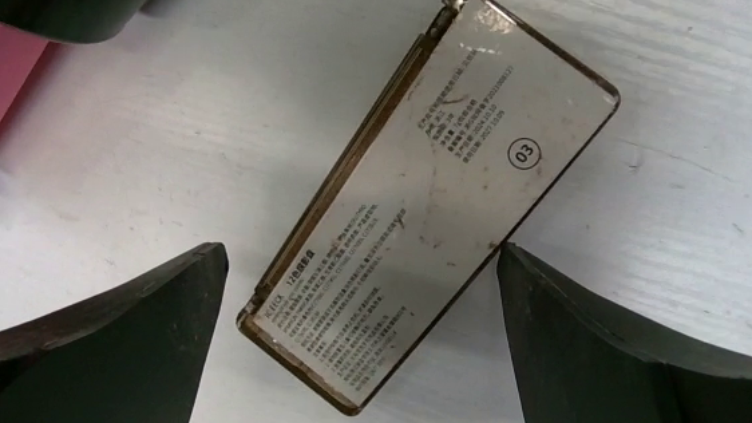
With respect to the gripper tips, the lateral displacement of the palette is 1.9 cm right.
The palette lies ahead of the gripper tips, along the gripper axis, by 0.9 cm.
